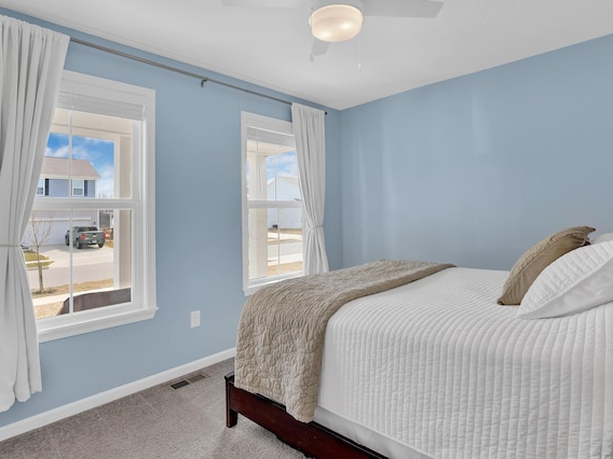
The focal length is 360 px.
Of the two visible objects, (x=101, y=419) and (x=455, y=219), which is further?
(x=455, y=219)

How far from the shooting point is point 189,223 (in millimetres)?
2827

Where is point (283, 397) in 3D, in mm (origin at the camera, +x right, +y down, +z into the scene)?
(-108, 772, 1651)

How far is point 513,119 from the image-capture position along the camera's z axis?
300 cm

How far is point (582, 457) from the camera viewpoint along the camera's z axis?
0.97 m

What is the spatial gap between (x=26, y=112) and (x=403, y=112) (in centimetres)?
311

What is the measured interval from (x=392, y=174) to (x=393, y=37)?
154cm

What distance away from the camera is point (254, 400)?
1871 millimetres

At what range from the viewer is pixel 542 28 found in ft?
8.06

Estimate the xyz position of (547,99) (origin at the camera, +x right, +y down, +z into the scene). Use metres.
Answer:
(1.87, -1.01, 2.84)

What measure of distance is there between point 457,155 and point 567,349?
8.47ft

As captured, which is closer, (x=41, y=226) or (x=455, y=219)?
(x=41, y=226)

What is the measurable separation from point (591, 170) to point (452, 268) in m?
1.21

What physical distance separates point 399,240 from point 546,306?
8.12 ft

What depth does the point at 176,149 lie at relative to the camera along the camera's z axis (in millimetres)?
2747

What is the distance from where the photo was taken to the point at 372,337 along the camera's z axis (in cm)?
144

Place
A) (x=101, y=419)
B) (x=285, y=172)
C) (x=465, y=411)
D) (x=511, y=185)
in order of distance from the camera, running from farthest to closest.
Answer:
1. (x=285, y=172)
2. (x=511, y=185)
3. (x=101, y=419)
4. (x=465, y=411)

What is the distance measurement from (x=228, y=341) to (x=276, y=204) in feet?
4.54

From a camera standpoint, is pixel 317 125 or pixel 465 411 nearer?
pixel 465 411

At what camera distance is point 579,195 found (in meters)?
2.71

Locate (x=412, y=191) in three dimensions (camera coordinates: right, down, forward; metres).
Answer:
(1.07, -0.39, 3.65)

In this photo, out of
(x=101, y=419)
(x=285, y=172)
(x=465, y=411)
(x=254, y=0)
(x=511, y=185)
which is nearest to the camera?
(x=465, y=411)

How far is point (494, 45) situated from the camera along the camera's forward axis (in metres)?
2.69
